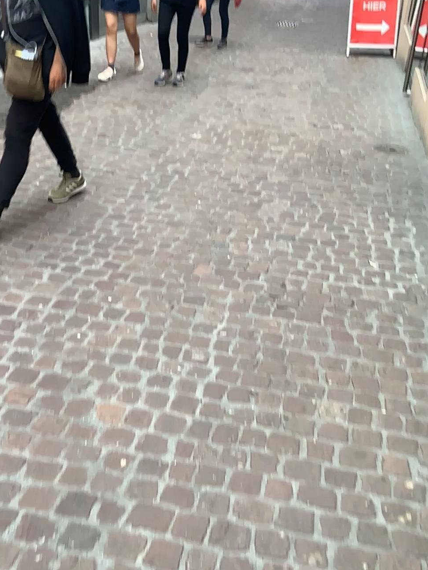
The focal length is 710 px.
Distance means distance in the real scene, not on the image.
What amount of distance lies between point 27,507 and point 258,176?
3.09 metres

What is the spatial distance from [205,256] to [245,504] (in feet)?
5.52

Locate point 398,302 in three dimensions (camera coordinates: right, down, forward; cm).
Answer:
(82, 8, 318)

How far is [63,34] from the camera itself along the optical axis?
330 cm

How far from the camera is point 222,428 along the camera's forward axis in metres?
2.31

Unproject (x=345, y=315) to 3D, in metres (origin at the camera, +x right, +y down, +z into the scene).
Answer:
(0.56, 0.13, 3.05)

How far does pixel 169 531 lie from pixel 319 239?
7.15 feet

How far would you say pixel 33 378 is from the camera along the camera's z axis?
2496mm

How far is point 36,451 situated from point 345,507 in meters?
0.92

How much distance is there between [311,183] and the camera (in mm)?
4560

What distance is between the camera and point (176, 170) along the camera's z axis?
4.66 metres

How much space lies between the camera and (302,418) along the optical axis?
2.38 m

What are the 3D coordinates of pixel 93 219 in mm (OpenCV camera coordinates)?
(-664, -359, 3846)

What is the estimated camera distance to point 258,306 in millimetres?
3078

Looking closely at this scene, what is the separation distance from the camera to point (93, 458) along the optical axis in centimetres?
215

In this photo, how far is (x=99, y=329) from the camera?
2827 millimetres
